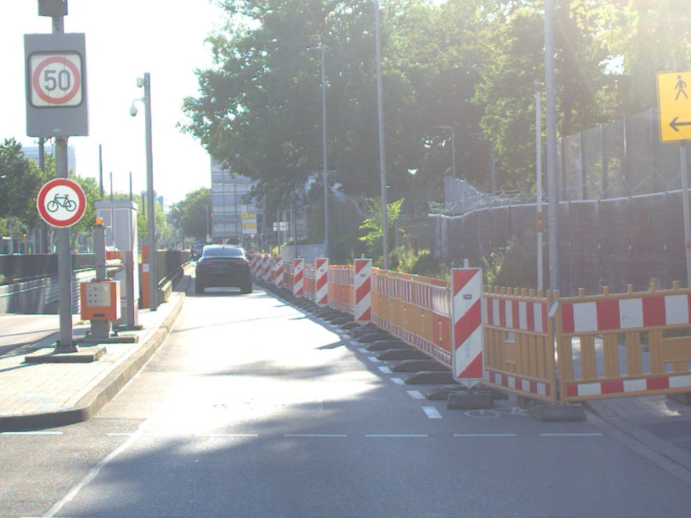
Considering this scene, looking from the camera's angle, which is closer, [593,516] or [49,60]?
[593,516]

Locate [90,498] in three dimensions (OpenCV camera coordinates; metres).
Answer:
(-1.56, 1.45, 11.02)

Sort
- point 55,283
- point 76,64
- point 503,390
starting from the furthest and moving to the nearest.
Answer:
point 55,283
point 76,64
point 503,390

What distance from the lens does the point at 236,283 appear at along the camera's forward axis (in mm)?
63452

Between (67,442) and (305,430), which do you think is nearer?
(67,442)

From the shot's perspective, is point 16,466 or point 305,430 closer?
point 16,466

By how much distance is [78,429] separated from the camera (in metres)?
15.0

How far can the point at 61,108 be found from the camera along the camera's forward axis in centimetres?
2177

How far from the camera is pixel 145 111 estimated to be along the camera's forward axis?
132ft

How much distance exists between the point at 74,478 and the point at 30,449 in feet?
6.17

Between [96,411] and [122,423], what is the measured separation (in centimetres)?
25

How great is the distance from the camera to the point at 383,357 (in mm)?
24840

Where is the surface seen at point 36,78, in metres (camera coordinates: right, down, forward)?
(-3.71, -2.15, 21.68)

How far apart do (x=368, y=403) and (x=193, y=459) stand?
4584mm

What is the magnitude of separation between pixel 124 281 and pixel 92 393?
8.79 meters

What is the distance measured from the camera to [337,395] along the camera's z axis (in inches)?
740

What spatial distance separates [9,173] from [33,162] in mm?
9450

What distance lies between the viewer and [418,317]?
85.2ft

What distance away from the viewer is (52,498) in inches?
431

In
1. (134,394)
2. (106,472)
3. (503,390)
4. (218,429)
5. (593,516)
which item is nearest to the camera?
(593,516)

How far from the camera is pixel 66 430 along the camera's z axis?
14974mm

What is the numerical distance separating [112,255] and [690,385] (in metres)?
16.4

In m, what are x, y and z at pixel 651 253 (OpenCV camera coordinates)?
(5.13, -0.09, 30.39)
